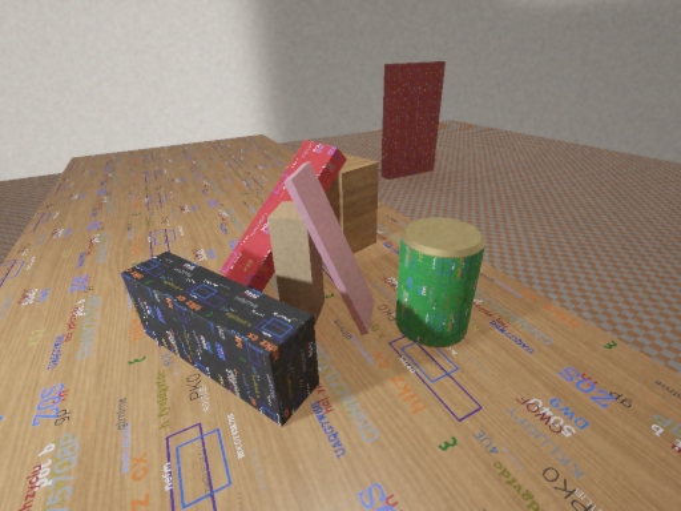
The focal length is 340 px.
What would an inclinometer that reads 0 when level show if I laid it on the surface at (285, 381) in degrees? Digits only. 90
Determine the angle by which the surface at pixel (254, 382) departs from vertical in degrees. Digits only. 0
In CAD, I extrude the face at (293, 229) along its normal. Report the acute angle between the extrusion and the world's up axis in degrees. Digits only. 90
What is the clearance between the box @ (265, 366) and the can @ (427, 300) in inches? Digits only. 3.9
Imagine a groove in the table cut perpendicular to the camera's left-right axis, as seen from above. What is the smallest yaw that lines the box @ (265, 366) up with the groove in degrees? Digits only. 55
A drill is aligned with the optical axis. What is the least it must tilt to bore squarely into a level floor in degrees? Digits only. 60
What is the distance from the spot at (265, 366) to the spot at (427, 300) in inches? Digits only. 6.0
